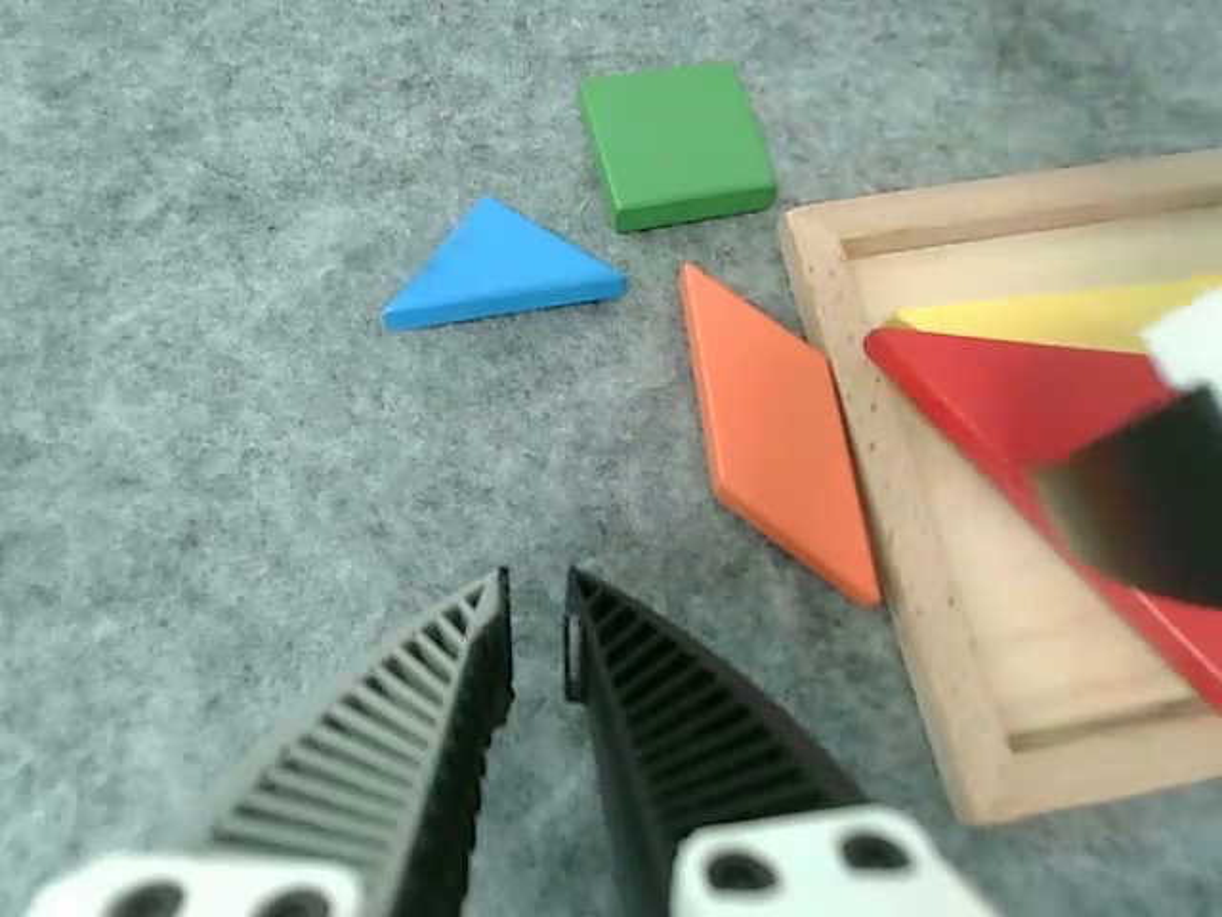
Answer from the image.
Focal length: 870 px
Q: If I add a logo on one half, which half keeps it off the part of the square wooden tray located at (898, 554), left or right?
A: left
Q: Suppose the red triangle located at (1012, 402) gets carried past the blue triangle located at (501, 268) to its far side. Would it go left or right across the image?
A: left
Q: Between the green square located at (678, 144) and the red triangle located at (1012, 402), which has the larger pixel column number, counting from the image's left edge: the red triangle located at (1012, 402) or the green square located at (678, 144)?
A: the red triangle
